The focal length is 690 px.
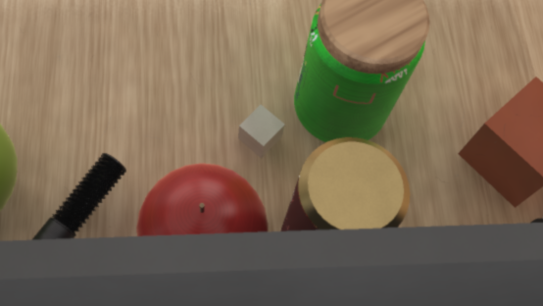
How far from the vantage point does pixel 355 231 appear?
0.229 metres

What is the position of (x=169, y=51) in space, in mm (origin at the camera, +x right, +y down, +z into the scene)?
(-74, -74, 499)

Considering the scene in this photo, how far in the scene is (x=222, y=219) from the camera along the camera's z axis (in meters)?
0.382

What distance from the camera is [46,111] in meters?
0.473

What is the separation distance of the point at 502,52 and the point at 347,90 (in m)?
0.177

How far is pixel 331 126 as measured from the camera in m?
0.450

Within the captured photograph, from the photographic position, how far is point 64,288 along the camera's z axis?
0.762ft

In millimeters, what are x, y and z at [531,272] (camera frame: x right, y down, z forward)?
(91, 42, 250)

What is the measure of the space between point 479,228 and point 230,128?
0.879 feet

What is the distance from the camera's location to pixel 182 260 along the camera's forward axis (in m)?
0.221

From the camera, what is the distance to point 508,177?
0.457 meters

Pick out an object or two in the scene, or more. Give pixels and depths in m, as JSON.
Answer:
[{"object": "cube", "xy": [261, 130], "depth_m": 0.457}, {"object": "block", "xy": [527, 142], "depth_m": 0.436}, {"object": "jar", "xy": [360, 55], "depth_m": 0.375}]

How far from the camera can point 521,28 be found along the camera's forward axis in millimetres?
530
